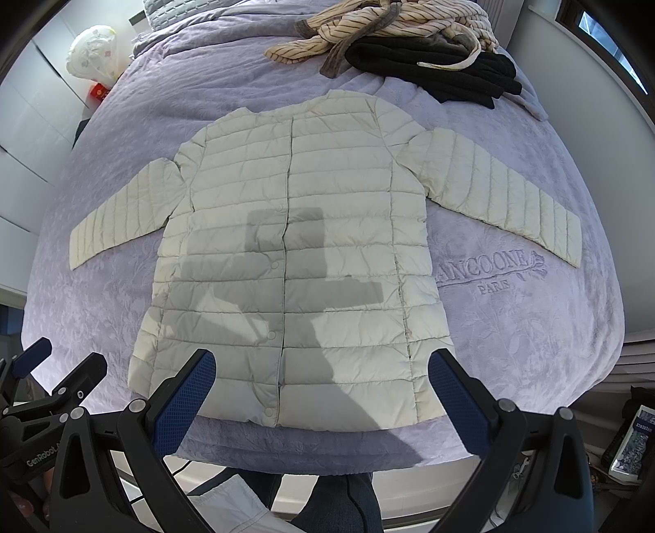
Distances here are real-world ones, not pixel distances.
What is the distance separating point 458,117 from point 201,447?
77.0cm

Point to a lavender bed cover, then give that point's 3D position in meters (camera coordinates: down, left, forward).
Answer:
[511,328], at (0.069, -0.265, 0.273)

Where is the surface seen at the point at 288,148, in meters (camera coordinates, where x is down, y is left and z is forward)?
(-0.216, 0.056, 0.370)

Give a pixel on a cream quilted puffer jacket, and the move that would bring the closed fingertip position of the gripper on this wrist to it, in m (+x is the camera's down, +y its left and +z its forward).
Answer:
(295, 192), offset (-0.162, 0.041, 0.219)

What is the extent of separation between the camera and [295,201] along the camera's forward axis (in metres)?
0.345

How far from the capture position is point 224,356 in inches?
10.98

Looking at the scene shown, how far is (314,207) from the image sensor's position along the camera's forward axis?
339 millimetres

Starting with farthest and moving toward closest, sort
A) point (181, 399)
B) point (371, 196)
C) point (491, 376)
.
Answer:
1. point (371, 196)
2. point (491, 376)
3. point (181, 399)

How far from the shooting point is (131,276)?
0.362 metres

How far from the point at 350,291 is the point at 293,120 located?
325 mm

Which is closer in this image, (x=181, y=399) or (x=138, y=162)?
(x=181, y=399)

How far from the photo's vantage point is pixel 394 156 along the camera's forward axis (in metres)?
0.346

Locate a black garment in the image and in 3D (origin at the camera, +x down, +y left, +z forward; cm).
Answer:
(445,83), at (-44.8, -28.1, 38.8)

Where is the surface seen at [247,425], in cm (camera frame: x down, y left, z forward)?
(17.7, 9.1, 25.7)

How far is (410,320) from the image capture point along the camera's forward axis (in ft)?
0.903

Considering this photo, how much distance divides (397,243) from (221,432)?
341 mm

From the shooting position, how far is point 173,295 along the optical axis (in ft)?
1.027

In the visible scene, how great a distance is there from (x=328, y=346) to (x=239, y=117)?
0.455 m

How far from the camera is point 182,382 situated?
82 mm

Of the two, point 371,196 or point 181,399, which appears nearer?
point 181,399
